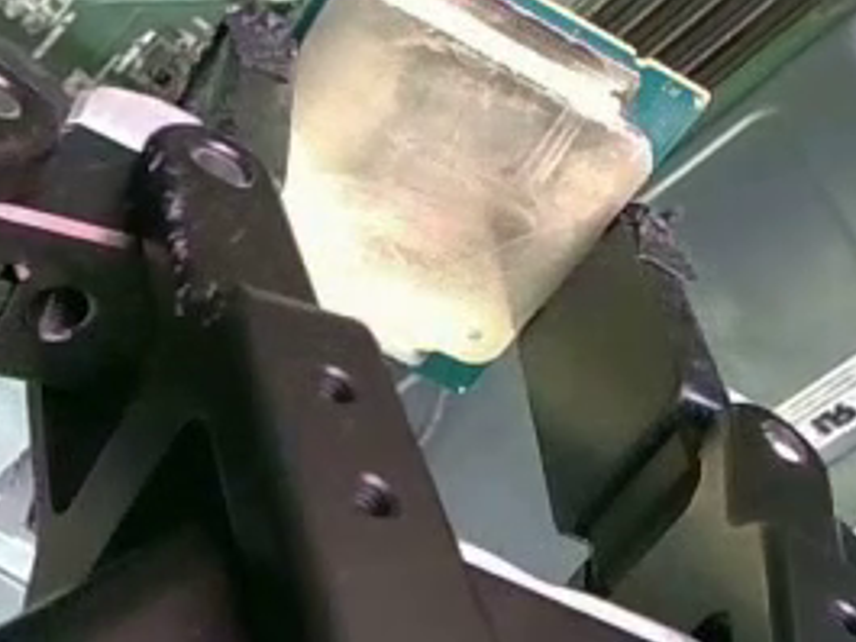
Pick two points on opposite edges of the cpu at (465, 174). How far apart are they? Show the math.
True span ≈ 4.1 cm
Edge pixels: (291, 71), (589, 247)
Span in pixels = √((589 − 291)² + (247 − 71)²) = 346 px
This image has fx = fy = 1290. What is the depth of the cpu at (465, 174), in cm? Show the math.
Depth = focal length × true span / span in pixels = 1290 × 4.1 / 346 = 15.3 cm
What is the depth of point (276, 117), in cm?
13.0
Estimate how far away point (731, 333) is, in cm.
28.8
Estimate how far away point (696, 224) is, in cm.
32.4
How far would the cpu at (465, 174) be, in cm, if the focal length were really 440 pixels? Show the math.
Depth = focal length × true span / span in pixels = 440 × 4.1 / 346 = 5.2 cm
